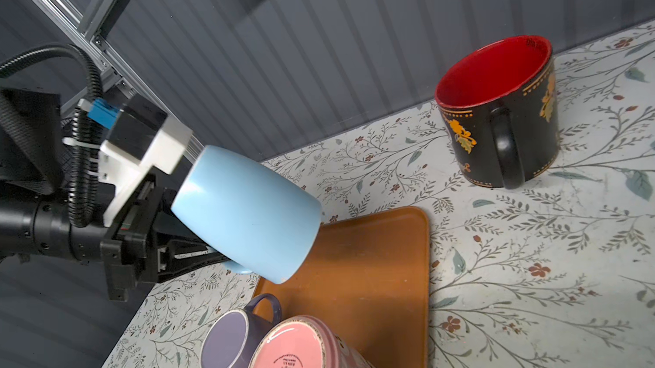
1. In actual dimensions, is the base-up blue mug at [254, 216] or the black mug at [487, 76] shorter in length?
base-up blue mug
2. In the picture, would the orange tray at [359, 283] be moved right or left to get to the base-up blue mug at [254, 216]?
left
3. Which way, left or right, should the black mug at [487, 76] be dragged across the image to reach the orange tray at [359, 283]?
left
